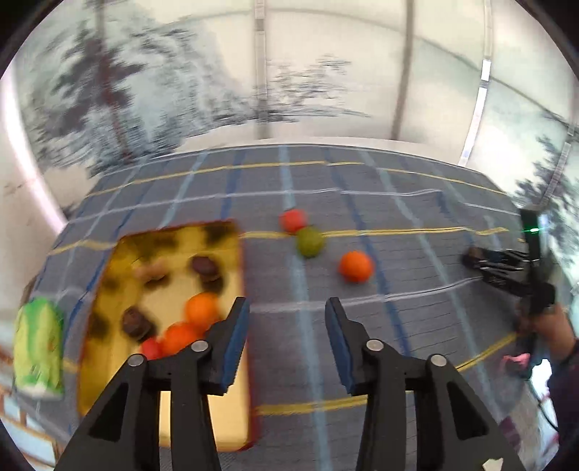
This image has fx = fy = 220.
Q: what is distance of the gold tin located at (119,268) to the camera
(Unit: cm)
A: 22.9
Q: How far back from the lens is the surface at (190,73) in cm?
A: 46.8
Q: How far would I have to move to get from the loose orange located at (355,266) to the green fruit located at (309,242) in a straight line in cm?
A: 6.2
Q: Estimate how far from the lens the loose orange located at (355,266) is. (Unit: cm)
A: 24.2
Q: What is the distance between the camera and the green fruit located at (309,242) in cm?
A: 26.6
